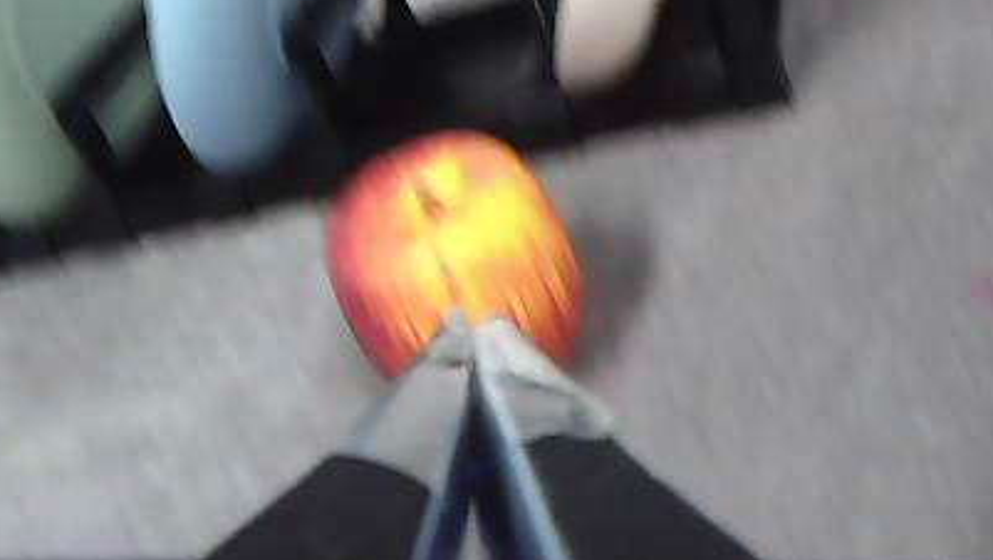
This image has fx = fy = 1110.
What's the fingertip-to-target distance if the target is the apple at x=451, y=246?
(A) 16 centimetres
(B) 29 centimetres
A
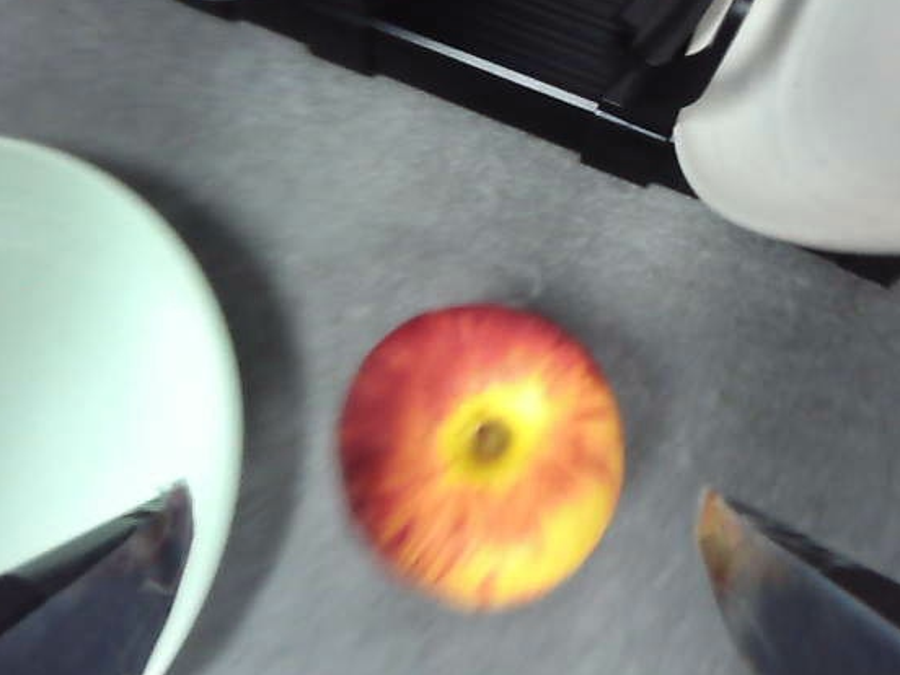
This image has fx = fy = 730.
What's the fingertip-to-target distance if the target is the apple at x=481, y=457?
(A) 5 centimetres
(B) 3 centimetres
B
